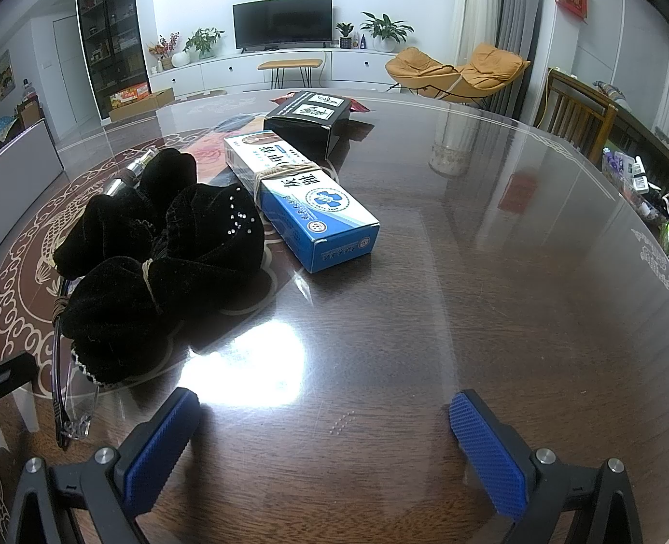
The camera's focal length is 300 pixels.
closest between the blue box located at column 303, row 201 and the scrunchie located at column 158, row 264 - The scrunchie.
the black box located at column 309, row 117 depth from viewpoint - 9 in.
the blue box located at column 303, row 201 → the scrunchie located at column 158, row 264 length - 3 in.
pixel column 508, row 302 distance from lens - 6 in.
